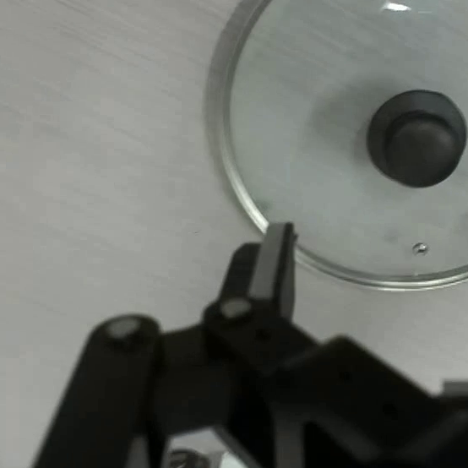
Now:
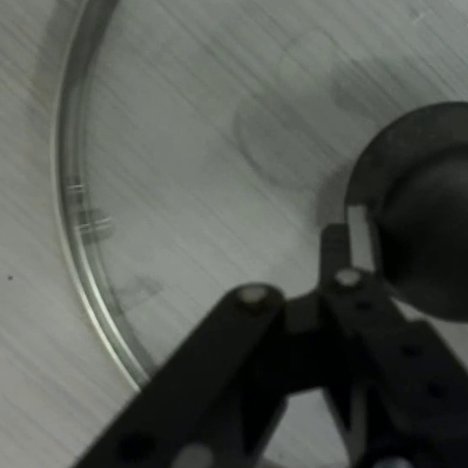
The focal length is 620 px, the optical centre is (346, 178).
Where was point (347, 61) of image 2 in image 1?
[330, 87]
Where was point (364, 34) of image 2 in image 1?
[334, 73]
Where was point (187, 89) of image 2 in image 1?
[259, 122]
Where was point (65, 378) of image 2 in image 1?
hidden
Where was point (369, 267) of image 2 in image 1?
on the gripper
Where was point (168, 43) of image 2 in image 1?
[243, 104]
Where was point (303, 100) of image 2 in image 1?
[315, 111]
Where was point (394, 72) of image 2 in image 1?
[354, 86]
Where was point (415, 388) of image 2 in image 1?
on the gripper
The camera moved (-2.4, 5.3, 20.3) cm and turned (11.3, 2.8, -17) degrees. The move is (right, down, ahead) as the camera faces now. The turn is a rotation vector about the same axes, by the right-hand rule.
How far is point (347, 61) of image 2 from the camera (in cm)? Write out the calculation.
Match in image 1: (330, 87)
Lens distortion: small
Corrected for the turn = (330, 87) rotated by (-11.3, -2.8, 17) degrees = (309, 203)
Disparity in y = 203 - 61 = 142 px
Pixels from centre = 203 - 178 = 25 px
Depth = (focal length × move down - pixels from centre × move ahead) / disparity = (620 × 5.3 - 25 × 20.3) / 142 = (3286 - 507.5) / 142 = 2778.5 / 142 = 19.6 cm
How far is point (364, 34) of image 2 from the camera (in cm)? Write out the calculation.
Match in image 1: (334, 73)
Lens distortion: small
Corrected for the turn = (334, 73) rotated by (-11.3, -2.8, 17) degrees = (317, 191)
Disparity in y = 191 - 34 = 157 px
Pixels from centre = 191 - 178 = 13 px
Depth = (focal length × move down - pixels from centre × move ahead) / disparity = (620 × 5.3 - 13 × 20.3) / 157 = (3286 - 263.9) / 157 = 3022.1 / 157 = 19.2 cm
